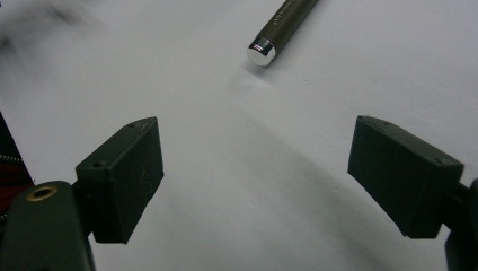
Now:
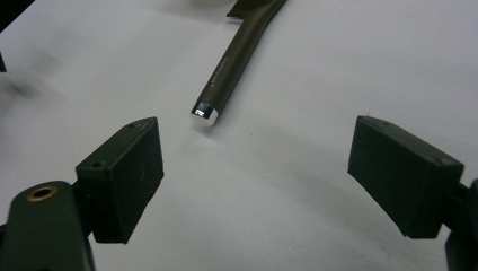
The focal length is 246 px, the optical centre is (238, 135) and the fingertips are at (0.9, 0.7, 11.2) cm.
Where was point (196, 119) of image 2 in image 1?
[252, 55]
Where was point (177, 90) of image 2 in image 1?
[231, 30]
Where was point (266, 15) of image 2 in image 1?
out of view
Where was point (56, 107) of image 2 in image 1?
[99, 35]
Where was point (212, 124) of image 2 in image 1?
[267, 64]
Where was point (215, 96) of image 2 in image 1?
[277, 33]
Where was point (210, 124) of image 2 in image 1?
[265, 64]
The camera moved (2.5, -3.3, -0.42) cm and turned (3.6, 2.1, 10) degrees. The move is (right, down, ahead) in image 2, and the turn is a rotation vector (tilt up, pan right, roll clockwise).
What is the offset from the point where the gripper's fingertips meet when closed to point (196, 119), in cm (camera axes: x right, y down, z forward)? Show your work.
In image 1: (252, 55)
Lens distortion: small
With the camera's turn undone = (252, 55) rotated by (-3.6, -2.1, -10) degrees = (230, 71)
Shift in y = 71 - 119 = -48 px
Pixels from centre = 71 - 135 = -64 px
Depth = (focal length · move down - pixels from centre · move ahead) / shift = (246 · (-3.3) - (-64) · (-0.42)) / (-48) = (-811.8 - 26.88) / (-48) = -838.68 / (-48) = 17.5 cm
Right of the camera = (x - centre x) · depth / focal length = (196 - 238) · 17.5 / 246 = -3.0 cm
Down from the camera = (y - centre y) · depth / focal length = (119 - 135) · 17.5 / 246 = -1.1 cm
From the fingertips = (right, down, depth) - fingertips = (-3.0, -1.1, 17.5) - (0.9, 0.7, 11.2) = (-3.9, -1.8, 6.3) cm
Would closing now pinch that exact spot? no
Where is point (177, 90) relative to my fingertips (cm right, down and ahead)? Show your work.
In image 1: (231, 30)
Lens distortion: small
With the camera's turn undone = (231, 30) rotated by (-3.6, -2.1, -10) degrees = (206, 51)
Shift in y = 51 - 90 = -39 px
Pixels from centre = 51 - 135 = -84 px
Depth = (focal length · move down - pixels from centre · move ahead) / shift = (246 · (-3.3) - (-84) · (-0.42)) / (-39) = (-811.8 - 35.28) / (-39) = -847.08 / (-39) = 21.7 cm
Right of the camera = (x - centre x) · depth / focal length = (177 - 238) · 21.7 / 246 = -5.4 cm
Down from the camera = (y - centre y) · depth / focal length = (90 - 135) · 21.7 / 246 = -4.0 cm
From the fingertips = (right, down, depth) - fingertips = (-5.4, -4.0, 21.7) - (0.9, 0.7, 11.2) = (-6.3, -4.7, 10.5) cm
Would closing now pinch that exact spot? no
